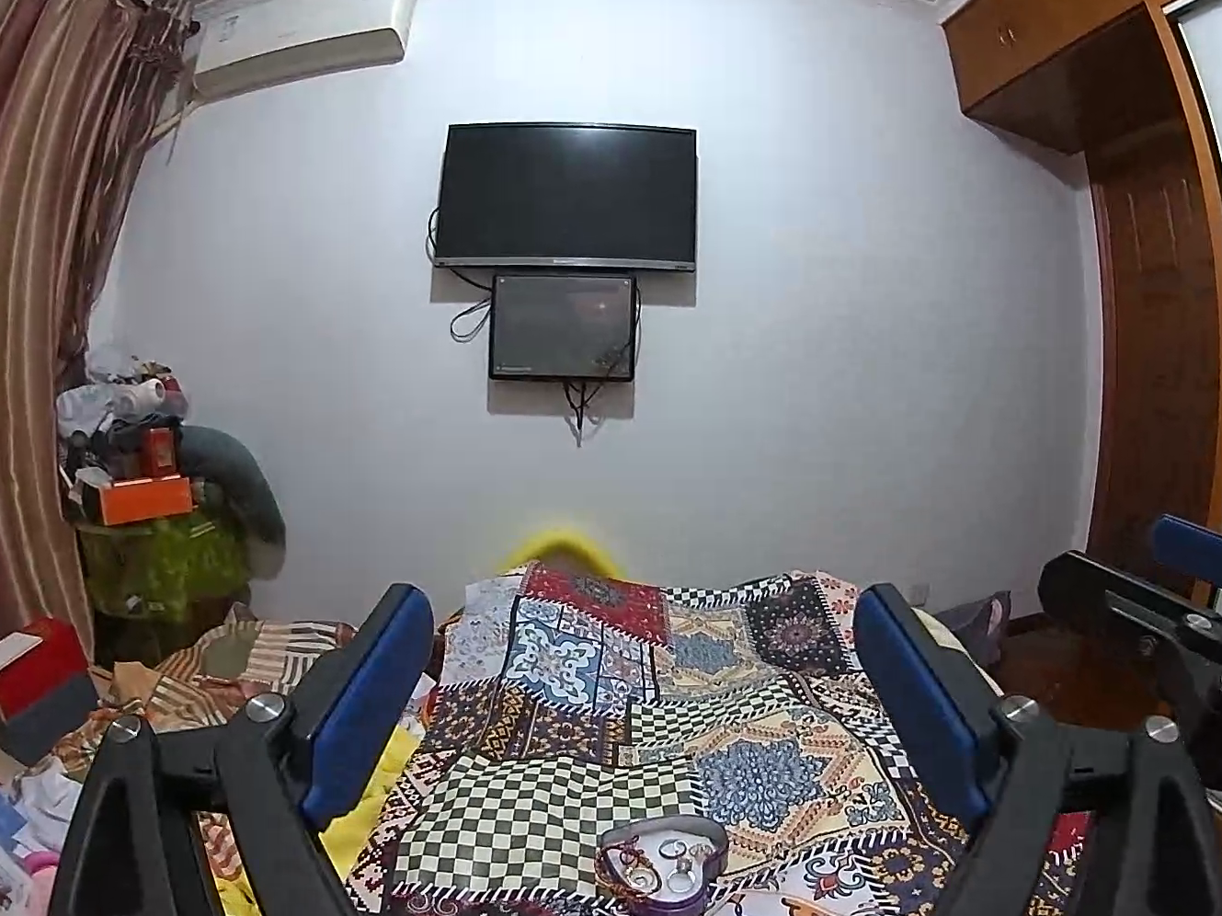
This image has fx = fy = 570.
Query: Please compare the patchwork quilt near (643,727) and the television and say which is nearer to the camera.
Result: The patchwork quilt is closer.
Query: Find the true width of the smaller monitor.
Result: My estimate is 405mm.
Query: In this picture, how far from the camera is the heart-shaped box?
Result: The heart-shaped box sits about 342mm away.
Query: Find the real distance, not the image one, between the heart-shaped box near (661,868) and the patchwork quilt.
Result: It's about 278mm.
